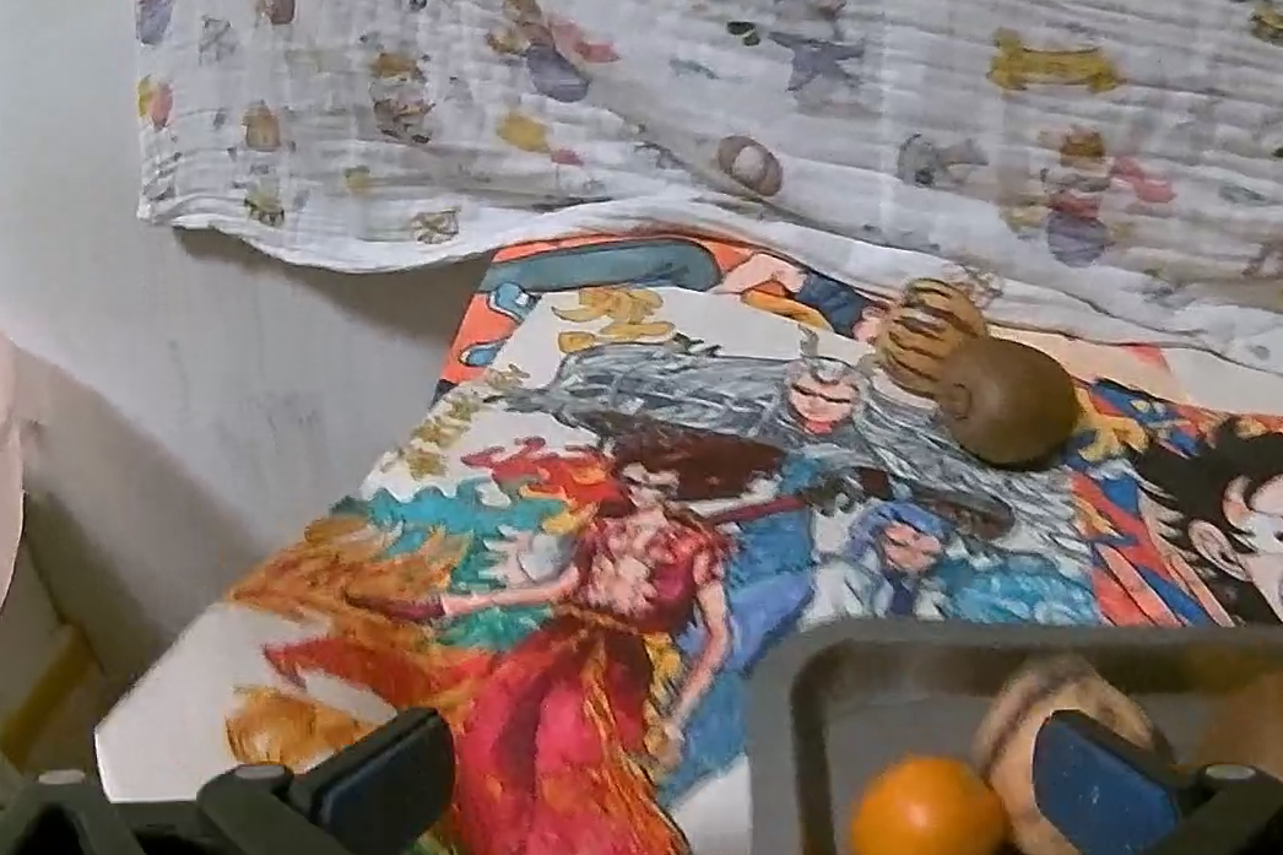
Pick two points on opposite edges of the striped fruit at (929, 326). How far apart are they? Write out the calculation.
Physical size ≈ 4.9 cm
Edge pixels: (888, 373), (961, 292)
Size in pixels = √((961 − 888)² + (373 − 292)²) = 109 px
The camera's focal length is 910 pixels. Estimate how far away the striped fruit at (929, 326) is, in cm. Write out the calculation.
Depth = focal length × physical size ÷ size in pixels = 910 × 4.9 ÷ 109 = 40.9 cm
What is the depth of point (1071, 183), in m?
0.45
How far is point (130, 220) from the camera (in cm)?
53.9
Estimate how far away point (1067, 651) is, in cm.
26.2
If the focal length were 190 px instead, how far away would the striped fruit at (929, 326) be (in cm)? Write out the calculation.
Depth = focal length × physical size ÷ size in pixels = 190 × 4.9 ÷ 109 = 8.5 cm
